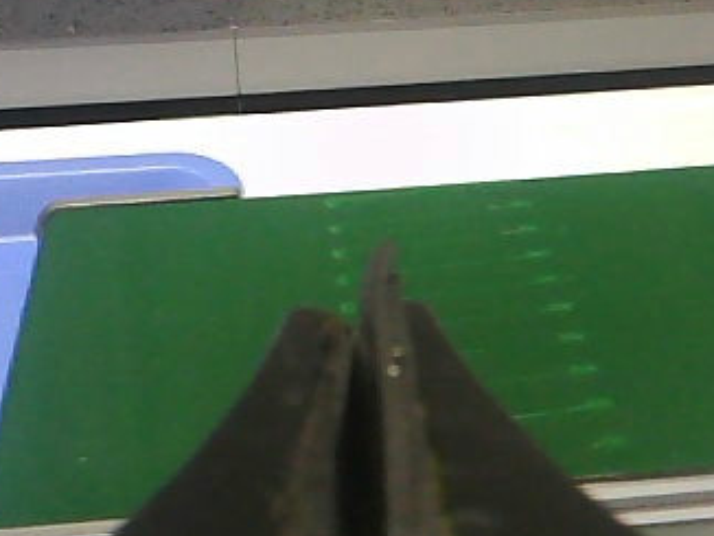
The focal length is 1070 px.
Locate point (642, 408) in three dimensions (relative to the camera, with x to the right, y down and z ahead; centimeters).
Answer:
(9.0, 4.3, 34.7)

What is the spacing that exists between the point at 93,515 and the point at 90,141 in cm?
30.8

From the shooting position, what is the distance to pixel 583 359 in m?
0.364

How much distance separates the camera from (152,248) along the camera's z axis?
0.409 metres

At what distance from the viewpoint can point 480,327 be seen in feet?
1.234

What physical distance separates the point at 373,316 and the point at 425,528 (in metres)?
0.036

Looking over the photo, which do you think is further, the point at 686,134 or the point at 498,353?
the point at 686,134

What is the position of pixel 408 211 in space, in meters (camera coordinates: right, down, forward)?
(0.020, -0.022, 0.425)

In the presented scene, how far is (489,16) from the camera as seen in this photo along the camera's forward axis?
58.4 cm

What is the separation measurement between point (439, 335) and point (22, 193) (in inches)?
17.27

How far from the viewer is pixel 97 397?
35.3 cm

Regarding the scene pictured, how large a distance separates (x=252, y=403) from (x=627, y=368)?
0.282m

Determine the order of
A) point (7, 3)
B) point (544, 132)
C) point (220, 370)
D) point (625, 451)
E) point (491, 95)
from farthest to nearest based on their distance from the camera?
point (491, 95) → point (544, 132) → point (7, 3) → point (220, 370) → point (625, 451)

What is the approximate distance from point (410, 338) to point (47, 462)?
25.2cm

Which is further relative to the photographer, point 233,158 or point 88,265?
point 233,158

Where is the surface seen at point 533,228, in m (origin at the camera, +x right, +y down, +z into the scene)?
(0.068, -0.015, 0.416)

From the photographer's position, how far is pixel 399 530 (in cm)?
8.3

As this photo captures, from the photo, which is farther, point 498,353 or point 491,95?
point 491,95

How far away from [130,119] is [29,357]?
0.264 meters

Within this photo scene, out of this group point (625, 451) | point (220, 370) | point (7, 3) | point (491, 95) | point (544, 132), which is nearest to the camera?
point (625, 451)

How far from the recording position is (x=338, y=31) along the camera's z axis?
58.4cm

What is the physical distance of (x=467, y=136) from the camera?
1.914 feet

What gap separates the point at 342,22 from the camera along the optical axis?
57.8 cm
